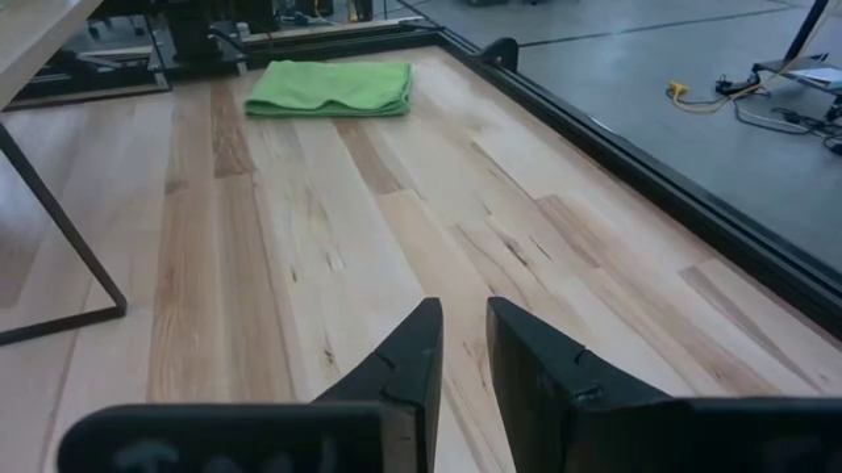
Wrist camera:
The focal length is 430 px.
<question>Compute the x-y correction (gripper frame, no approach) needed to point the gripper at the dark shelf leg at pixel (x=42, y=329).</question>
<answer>left by 25.5 cm, down by 9.5 cm</answer>
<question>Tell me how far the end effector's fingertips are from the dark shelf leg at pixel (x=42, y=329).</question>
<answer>30.5 cm</answer>
